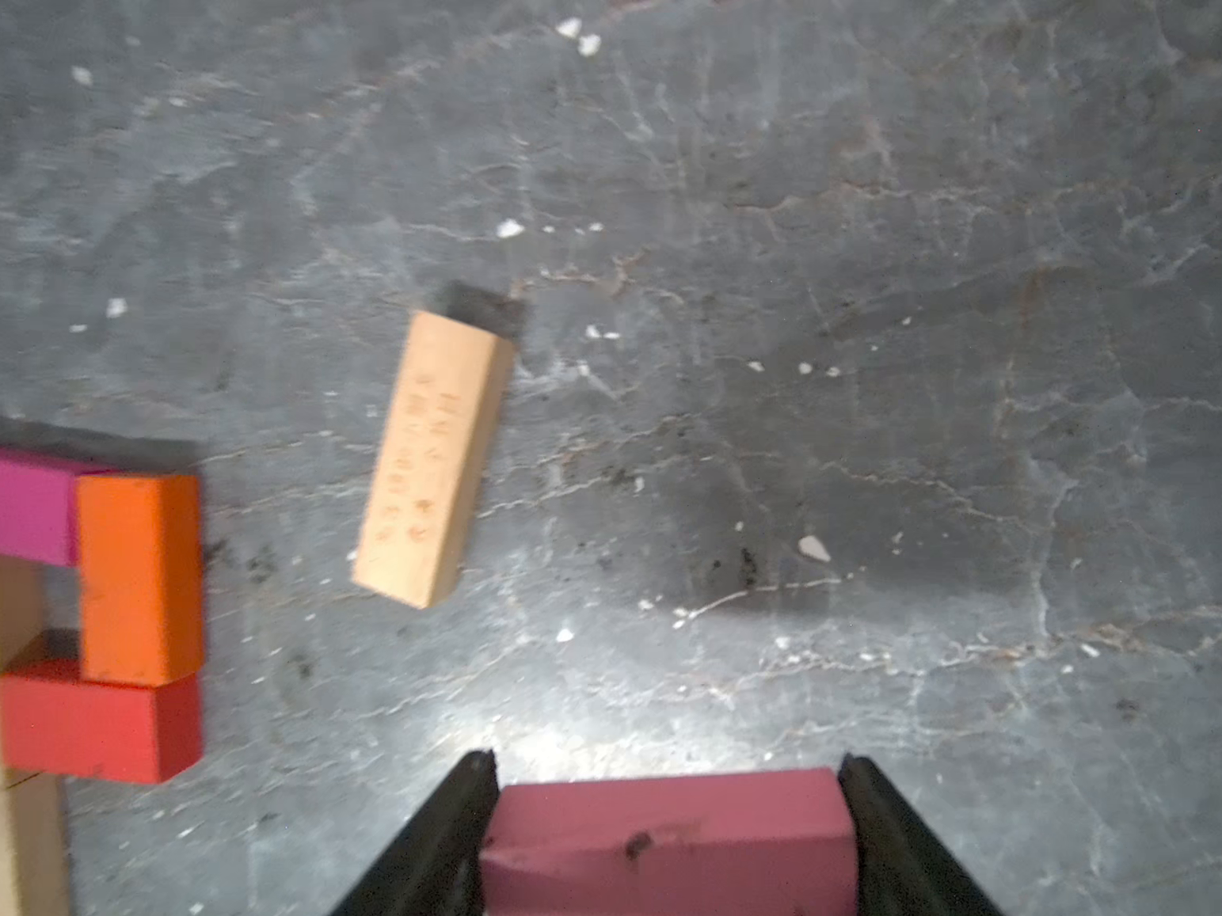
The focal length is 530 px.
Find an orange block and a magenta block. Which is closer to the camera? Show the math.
Orange block: pixel (139, 512), depth ≈ 15.8 cm
Magenta block: pixel (714, 862), depth ≈ 7.8 cm
Comparison: 7.8 < 15.8
Closer to the camera: magenta block
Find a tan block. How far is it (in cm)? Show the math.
Position in the image: (456, 361)
Opposite edges: (397, 598), (466, 325)
Apparent size = √((466 − 397)² + (598 − 325)²) = 282 px
Real size ≈ 7.3 cm
Depth = focal length × real size ÷ apparent size = 530 × 7.3 ÷ 282 = 13.7 cm
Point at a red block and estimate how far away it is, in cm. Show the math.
Position in the image: (76, 727)
Opposite edges: (92, 777), (103, 683)
Apparent size = √((103 − 92)² + (777 − 683)²) = 95 px
Real size ≈ 2.9 cm
Depth = focal length × real size ÷ apparent size = 530 × 2.9 ÷ 95 = 16.2 cm
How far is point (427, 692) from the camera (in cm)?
16.5
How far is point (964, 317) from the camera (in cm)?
13.8
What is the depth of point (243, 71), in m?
0.160
